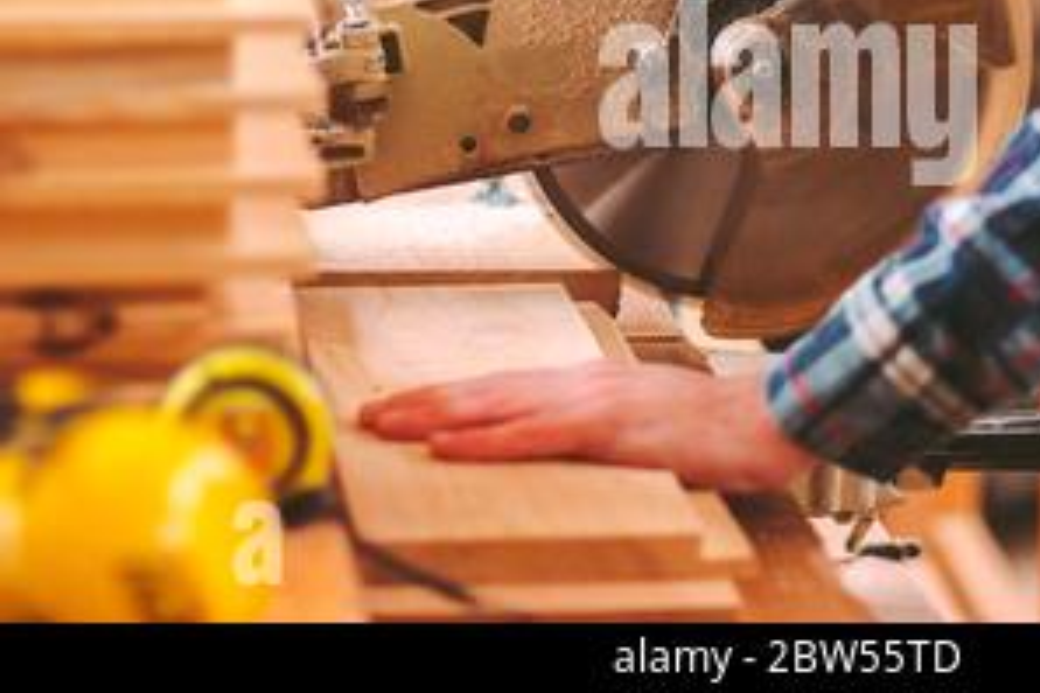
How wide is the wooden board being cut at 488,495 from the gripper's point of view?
About 0.15 metres.
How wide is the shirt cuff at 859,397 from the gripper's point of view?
About 0.09 metres.
